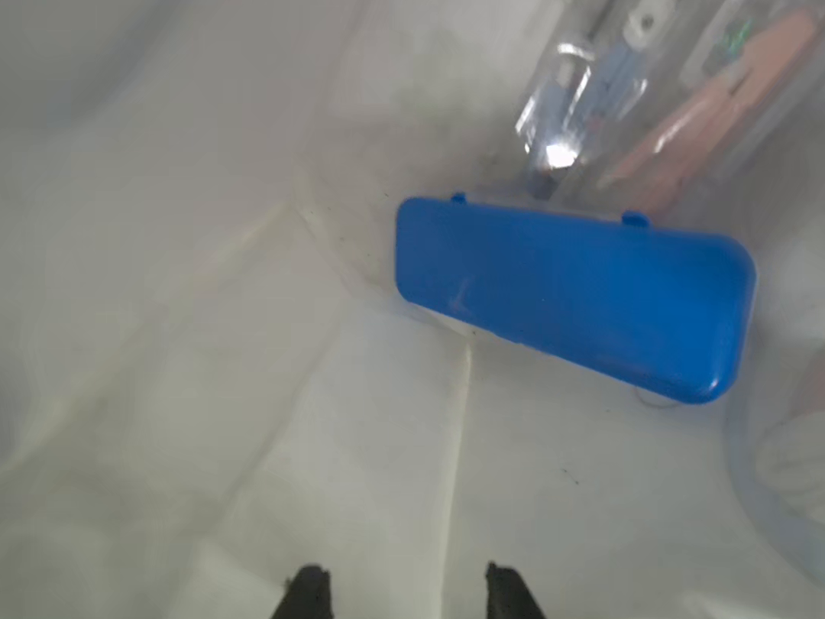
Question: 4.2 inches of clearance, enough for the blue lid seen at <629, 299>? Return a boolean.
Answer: True

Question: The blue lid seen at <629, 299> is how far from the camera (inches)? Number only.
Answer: 6.4

